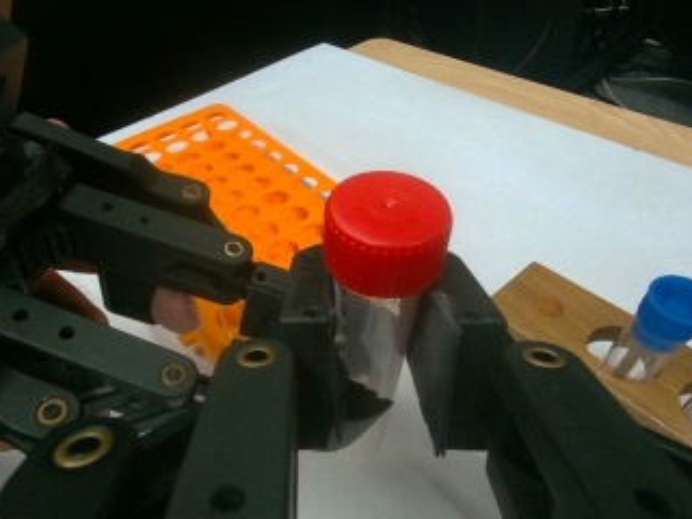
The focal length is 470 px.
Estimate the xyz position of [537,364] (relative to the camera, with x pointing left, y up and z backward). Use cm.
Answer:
(-2.8, -1.5, -6.9)

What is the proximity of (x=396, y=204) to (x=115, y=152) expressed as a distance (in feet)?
0.307

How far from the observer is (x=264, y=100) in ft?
1.681

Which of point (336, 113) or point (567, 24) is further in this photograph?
point (567, 24)

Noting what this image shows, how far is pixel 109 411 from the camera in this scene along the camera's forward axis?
0.094 m

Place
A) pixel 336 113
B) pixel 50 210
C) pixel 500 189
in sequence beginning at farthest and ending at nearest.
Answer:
pixel 336 113, pixel 500 189, pixel 50 210

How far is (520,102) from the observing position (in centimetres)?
49.7

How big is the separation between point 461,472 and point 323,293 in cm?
17.5

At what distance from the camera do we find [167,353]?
0.331ft

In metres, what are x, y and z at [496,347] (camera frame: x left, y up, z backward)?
(-0.023, -0.014, -0.074)

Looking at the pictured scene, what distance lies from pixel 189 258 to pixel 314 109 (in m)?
0.391

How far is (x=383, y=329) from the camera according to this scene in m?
0.086

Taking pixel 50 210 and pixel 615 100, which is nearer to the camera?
pixel 50 210

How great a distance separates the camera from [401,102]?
48.1 cm

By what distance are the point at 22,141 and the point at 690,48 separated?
1953 millimetres

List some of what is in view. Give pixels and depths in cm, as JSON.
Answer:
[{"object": "tube", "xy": [388, 232], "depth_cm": 7.3}]

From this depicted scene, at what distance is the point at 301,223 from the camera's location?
281 millimetres

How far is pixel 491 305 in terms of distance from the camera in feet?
0.254
